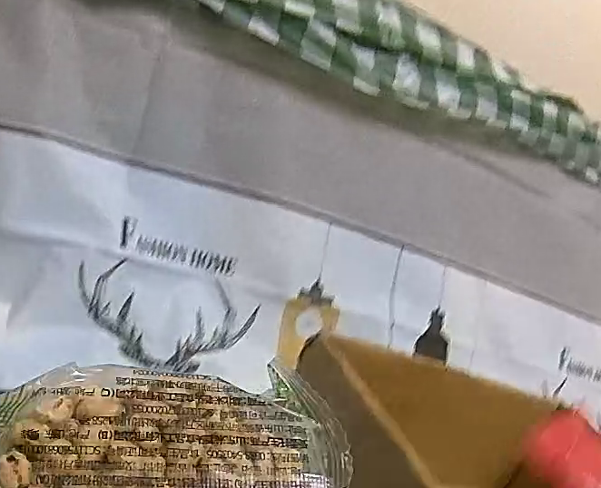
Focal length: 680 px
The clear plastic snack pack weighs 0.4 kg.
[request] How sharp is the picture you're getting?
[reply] Somewhat blurry and grainy
[request] In this picture, how far from the camera is the point at pixel (173, 280) (millimeters)?
[reply] 637 millimetres.
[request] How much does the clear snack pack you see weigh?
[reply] 0.4 kg
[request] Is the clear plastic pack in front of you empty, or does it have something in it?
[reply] It has light brown snack pieces in it.
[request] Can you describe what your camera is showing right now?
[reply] I see a clear plastic pack of light brown snack pieces and a brown cardboard-like object in front of grey and white printed fabric, with a green and white checked cloth at the top and a blurry red object at the lower right.
